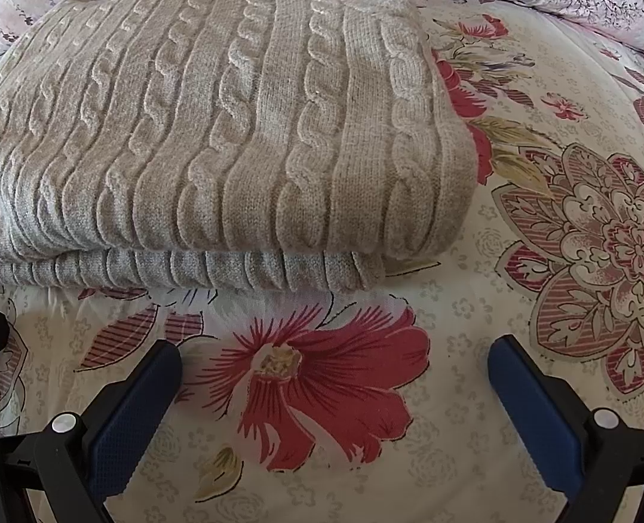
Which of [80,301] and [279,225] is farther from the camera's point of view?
[80,301]

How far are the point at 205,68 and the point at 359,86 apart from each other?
0.054 meters

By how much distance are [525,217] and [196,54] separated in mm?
141

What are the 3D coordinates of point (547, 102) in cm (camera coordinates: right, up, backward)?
(12.7, 8.8, -16.5)

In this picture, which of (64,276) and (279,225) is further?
(64,276)

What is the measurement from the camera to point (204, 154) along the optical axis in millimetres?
96

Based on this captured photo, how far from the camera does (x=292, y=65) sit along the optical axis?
110mm

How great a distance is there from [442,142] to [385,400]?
74mm

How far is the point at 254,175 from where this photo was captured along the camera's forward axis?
0.287 ft

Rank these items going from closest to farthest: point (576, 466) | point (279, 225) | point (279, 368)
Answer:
point (576, 466)
point (279, 225)
point (279, 368)

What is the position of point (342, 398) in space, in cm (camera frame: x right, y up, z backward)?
(0.6, -4.1, -10.4)

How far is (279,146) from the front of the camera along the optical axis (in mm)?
98

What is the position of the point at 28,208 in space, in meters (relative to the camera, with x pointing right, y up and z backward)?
(-0.095, 0.015, -0.091)

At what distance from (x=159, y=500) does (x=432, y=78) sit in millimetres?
157

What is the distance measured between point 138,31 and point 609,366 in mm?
229

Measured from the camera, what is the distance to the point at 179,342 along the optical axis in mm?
114

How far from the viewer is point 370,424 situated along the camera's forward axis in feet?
0.324

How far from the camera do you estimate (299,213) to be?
0.085 m

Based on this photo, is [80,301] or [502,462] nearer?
[502,462]

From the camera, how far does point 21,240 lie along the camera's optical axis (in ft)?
0.324

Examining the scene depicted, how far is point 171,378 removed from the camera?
0.326 feet

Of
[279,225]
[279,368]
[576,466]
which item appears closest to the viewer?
[576,466]
